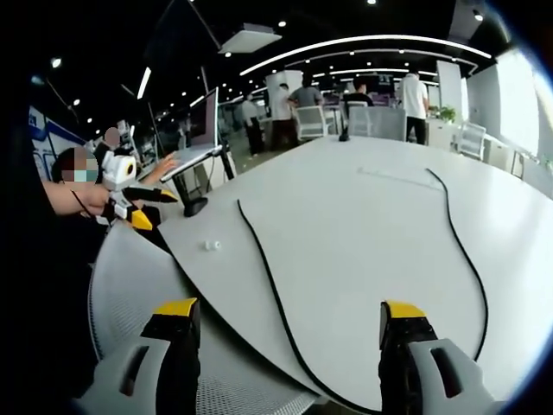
By my estimate, pixel [286, 146] is 369.6 cm from the camera.
The real-world distance between pixel [275, 84] and pixel [286, 146] is approximately 205.9 cm.
Along the camera's viewing axis, pixel [247, 308] is 24.7 cm out.
Pixel [352, 169] appears at a camera distance of 61.0 cm.
Comparing pixel [339, 297] and pixel [357, 361], the smaller distance from the camera belongs to pixel [357, 361].
From where the picture was taken, pixel [379, 296] is about 21.9 cm away.
The range from the camera to pixel [275, 84] is 396.6 cm.
As the crow flies, pixel [339, 297] to pixel [379, 296] is 6.1 cm.
